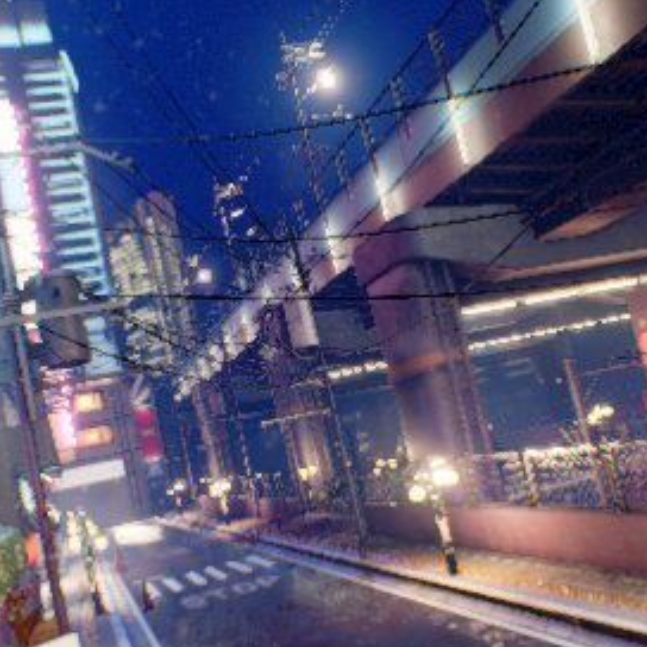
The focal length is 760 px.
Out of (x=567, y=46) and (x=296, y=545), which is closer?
(x=567, y=46)

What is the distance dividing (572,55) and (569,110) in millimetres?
1655

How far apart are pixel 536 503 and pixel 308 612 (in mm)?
5368

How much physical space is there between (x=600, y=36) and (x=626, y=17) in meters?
0.71

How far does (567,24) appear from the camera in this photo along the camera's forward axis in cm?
1610

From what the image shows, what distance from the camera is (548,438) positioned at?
4486 cm

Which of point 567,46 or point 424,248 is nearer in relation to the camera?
point 567,46

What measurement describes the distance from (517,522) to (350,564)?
5.97 m

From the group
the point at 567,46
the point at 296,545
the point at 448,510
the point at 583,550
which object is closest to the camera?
the point at 583,550

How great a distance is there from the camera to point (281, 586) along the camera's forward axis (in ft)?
65.2

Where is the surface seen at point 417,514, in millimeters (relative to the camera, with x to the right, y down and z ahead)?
(2517, 5278, 20793)

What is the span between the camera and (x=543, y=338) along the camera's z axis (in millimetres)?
65891

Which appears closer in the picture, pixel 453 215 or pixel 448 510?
pixel 448 510

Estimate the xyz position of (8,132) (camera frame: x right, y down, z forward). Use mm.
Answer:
(-18374, -11028, 43668)

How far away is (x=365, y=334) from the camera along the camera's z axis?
36.6 metres

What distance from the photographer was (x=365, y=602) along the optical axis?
16.0m

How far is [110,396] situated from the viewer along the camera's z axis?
6510 centimetres

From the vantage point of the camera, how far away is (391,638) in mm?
12987

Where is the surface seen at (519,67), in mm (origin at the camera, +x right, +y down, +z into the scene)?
(4349, -5703, 17674)

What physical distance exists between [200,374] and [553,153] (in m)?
41.6

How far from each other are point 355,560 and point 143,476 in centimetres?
4793

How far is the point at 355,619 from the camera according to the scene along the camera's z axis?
1479cm

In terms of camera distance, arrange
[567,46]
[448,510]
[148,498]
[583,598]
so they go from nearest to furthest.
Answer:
[583,598]
[567,46]
[448,510]
[148,498]
